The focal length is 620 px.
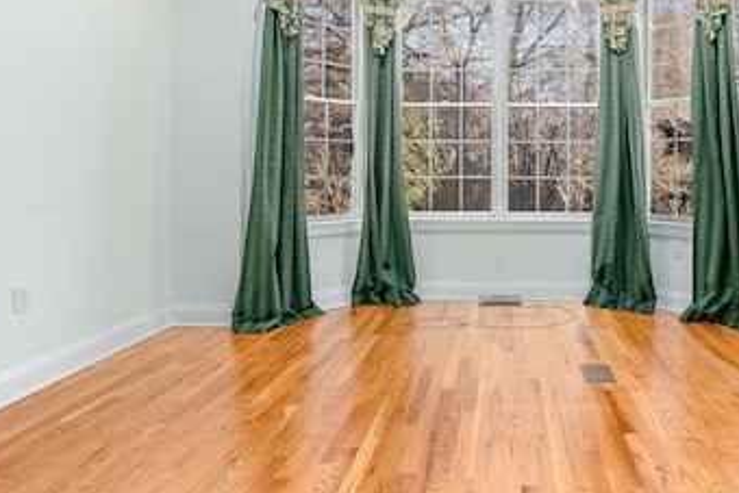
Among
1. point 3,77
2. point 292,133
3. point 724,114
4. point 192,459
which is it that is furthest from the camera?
point 292,133

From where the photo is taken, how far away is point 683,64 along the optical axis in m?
3.68

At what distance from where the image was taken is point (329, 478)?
80.1 inches

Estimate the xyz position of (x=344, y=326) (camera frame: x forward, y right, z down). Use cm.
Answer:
(386, -11, 46)

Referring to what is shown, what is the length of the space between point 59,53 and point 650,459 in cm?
296

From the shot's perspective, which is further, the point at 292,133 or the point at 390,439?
the point at 292,133

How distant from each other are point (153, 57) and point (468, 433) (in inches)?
109

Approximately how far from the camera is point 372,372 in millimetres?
3000

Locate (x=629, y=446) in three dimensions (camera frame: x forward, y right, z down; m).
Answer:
(2.05, 0.88, 0.67)

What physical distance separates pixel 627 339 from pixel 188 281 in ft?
8.48

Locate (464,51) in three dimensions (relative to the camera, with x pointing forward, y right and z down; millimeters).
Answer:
(4374, 701, -1447)

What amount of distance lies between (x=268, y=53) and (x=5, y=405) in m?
2.15

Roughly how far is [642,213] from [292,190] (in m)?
2.25

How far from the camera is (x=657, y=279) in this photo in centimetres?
394

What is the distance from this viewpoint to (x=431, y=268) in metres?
4.52

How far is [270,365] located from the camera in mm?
3199

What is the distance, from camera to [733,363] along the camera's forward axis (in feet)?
9.12

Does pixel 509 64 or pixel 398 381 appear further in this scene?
pixel 509 64

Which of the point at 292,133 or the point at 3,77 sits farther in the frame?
the point at 292,133

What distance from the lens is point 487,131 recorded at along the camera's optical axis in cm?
442

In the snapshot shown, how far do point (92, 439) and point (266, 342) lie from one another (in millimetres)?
1220

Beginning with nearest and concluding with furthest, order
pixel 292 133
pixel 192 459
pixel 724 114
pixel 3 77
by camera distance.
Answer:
pixel 192 459, pixel 3 77, pixel 724 114, pixel 292 133

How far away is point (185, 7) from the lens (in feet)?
12.6
